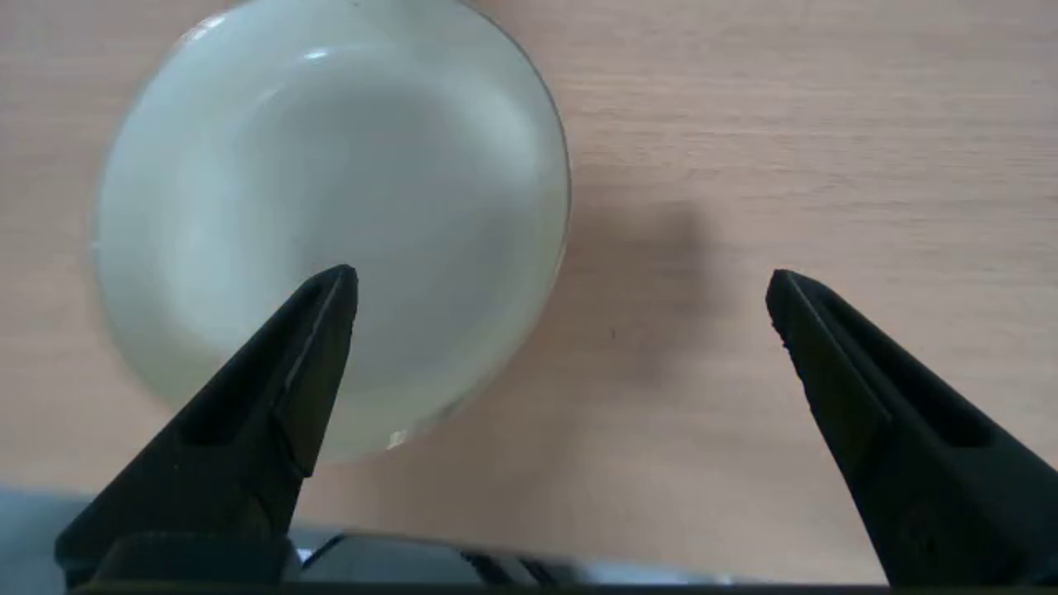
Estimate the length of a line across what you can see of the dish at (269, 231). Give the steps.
True size ≈ 15.2 cm
Edges: (93, 231), (566, 231)
Size in the image = 566 - 93 = 473 px
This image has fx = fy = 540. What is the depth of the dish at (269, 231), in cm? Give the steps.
Depth = focal length × true size / size in the image = 540 × 15.2 / 473 = 17.4 cm
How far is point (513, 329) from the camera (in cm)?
16.6
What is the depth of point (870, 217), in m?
0.170
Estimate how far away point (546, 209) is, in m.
0.171
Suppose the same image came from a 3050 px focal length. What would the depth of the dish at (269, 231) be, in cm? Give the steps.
Depth = focal length × true size / size in the image = 3050 × 15.2 / 473 = 98.0 cm
